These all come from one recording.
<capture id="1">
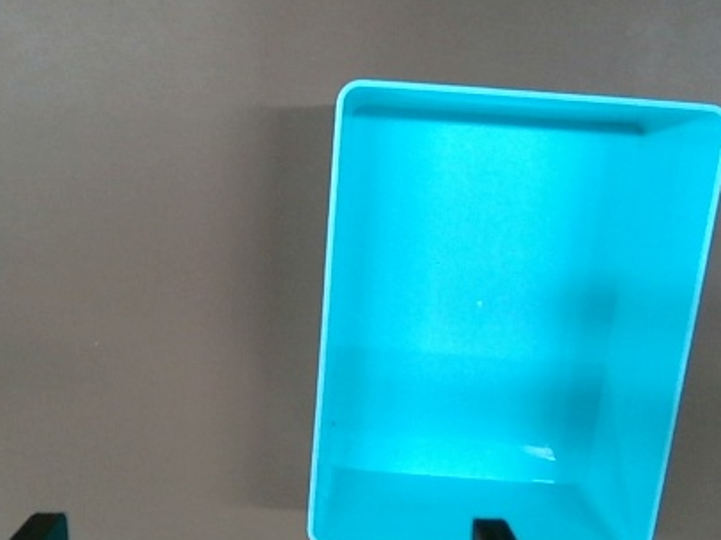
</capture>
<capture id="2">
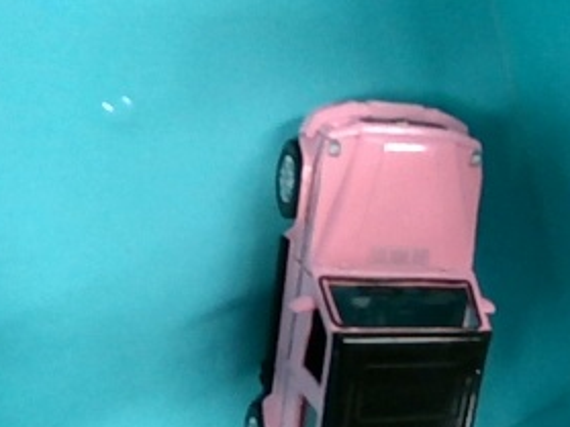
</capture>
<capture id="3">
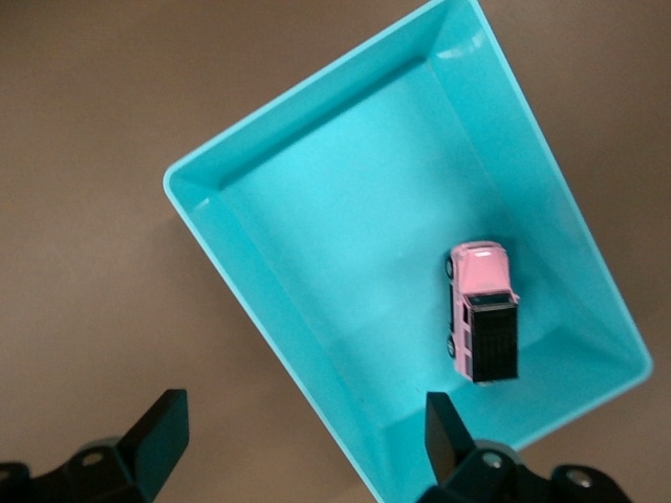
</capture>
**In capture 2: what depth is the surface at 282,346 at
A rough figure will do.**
22 centimeters or so.

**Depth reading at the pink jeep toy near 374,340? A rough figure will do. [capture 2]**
Roughly 19 centimeters from the viewpoint.

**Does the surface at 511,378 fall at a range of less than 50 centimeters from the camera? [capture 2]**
Yes

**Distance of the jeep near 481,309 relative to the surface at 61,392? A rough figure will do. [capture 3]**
They're about 43 centimeters apart.

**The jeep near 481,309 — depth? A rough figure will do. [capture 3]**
It's about 33 centimeters away.

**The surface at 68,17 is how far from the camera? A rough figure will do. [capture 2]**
It's roughly 21 centimeters from the lens.

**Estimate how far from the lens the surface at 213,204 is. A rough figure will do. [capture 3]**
32 centimeters or so.

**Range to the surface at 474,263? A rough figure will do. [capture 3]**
35 centimeters or so.

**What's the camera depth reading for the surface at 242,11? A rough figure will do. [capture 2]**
Roughly 22 centimeters.

